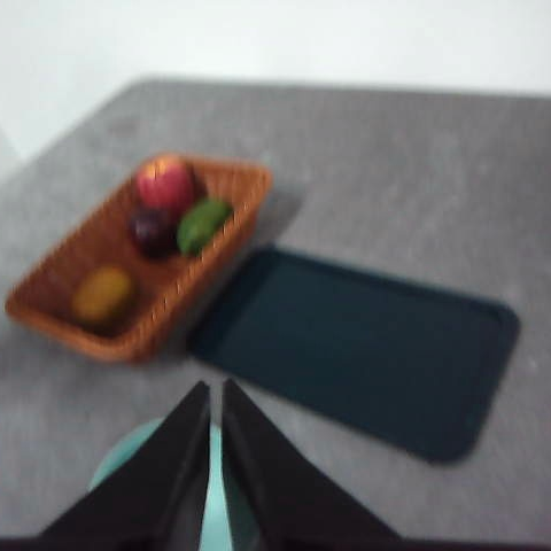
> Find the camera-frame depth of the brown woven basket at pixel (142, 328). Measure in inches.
18.5
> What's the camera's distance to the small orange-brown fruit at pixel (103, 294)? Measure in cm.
52.1
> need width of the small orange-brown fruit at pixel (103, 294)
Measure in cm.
7.0
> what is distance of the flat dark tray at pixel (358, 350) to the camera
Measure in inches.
18.1
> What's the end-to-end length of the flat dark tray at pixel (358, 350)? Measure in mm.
264
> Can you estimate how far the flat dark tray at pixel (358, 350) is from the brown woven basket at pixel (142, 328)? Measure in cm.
19.4
